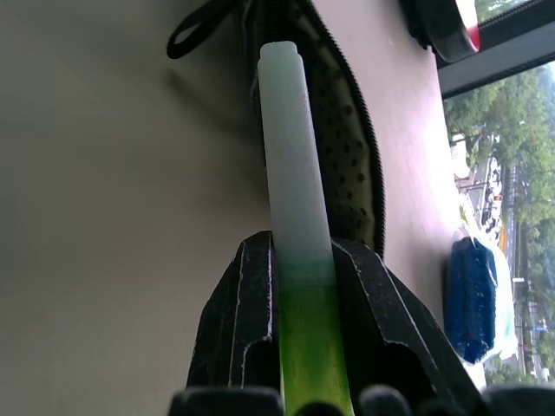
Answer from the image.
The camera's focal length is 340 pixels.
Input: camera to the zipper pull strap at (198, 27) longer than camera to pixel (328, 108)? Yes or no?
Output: yes
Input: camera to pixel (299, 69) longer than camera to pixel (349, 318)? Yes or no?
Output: yes
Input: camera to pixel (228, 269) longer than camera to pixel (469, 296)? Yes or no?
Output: no
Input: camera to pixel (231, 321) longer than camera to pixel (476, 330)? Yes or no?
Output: no
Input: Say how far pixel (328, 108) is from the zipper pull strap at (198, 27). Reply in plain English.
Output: Straight-line distance, pixel (328, 108) to the zipper pull strap at (198, 27): 3.5 inches.
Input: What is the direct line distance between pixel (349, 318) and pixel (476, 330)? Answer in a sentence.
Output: A string stretched from pixel (349, 318) to pixel (476, 330) would measure 15.8 inches.
